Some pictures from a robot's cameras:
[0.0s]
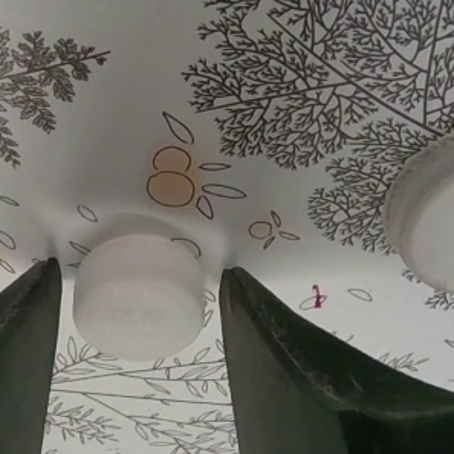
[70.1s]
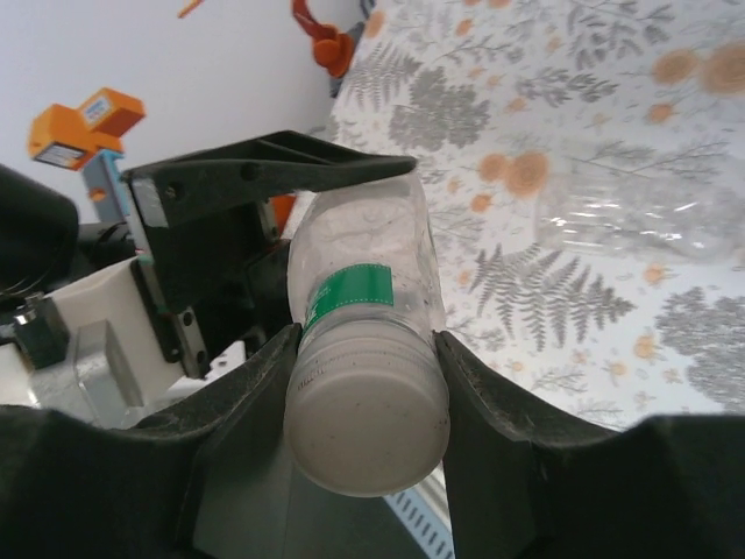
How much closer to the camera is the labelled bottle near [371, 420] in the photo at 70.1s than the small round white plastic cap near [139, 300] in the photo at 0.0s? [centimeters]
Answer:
3.0 cm
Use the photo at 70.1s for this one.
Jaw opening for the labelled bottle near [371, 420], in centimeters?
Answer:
3.8 cm
